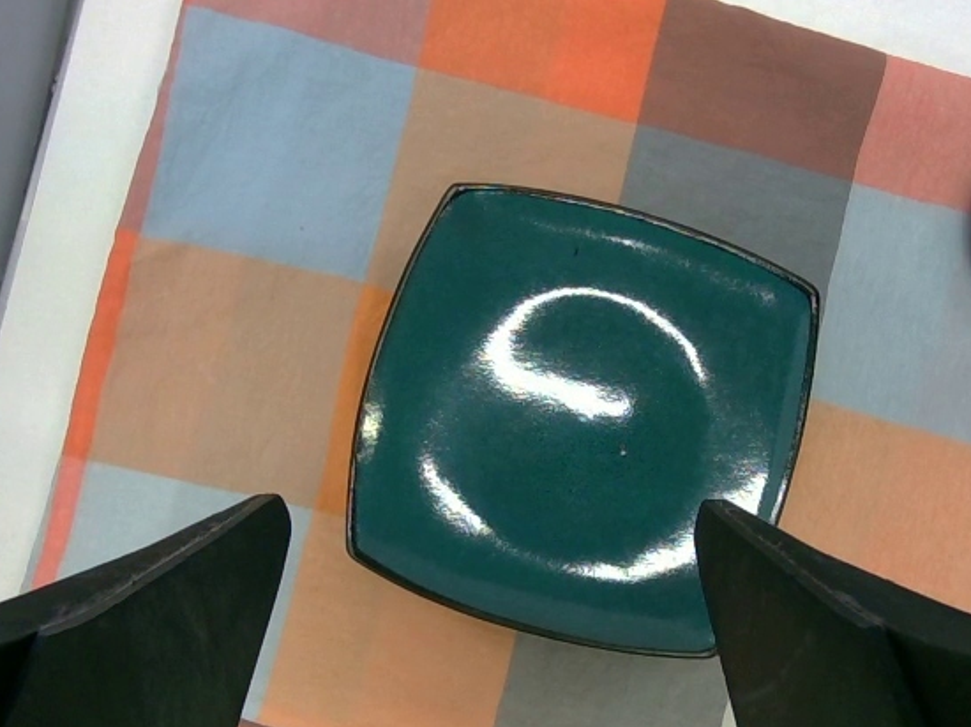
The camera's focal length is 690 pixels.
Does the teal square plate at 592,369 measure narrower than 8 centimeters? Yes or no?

no

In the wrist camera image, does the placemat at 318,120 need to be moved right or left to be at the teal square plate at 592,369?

right

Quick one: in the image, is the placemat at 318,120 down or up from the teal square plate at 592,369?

up

